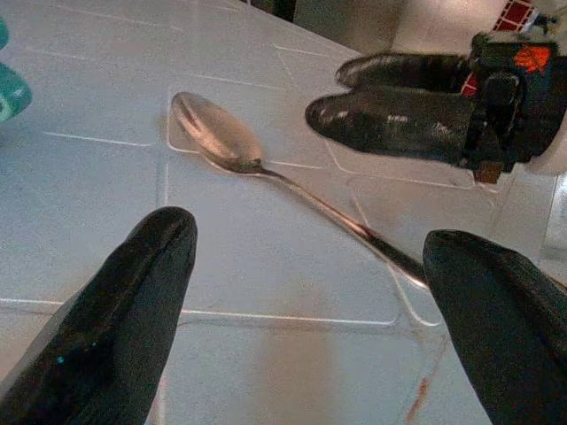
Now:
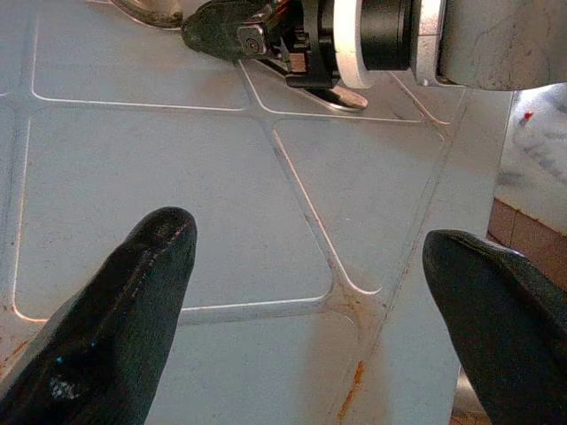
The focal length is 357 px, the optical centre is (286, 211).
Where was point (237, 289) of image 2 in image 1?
[325, 307]
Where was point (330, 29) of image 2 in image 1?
moved
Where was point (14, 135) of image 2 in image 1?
[157, 174]
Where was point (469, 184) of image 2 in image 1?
[518, 245]
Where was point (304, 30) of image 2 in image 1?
moved
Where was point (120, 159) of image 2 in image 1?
[233, 199]
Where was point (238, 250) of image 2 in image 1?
[324, 277]
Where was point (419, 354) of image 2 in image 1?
hidden
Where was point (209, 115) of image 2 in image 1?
[297, 170]
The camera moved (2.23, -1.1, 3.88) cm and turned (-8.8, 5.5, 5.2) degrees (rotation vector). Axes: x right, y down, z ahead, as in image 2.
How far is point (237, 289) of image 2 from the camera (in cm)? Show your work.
Same point in image 1: (325, 307)
Lens distortion: small
Corrected for the turn = (325, 307) rotated by (8.8, -5.5, -5.2) degrees = (296, 247)
Parallax in x = 296 − 237 = 59 px
Pixels from centre = 296 − 286 = 10 px
Depth = (focal length × move right − pixels from centre × move ahead) ÷ parallax = (357 × 2.23 − 10 × 3.88) ÷ 59 = (796.11 − 38.8) ÷ 59 = 757.31 ÷ 59 = 12.8 cm
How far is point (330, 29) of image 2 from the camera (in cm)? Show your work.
Same point in image 1: it moved, so can't triangulate
Depth by eye ≈ 15.7 cm
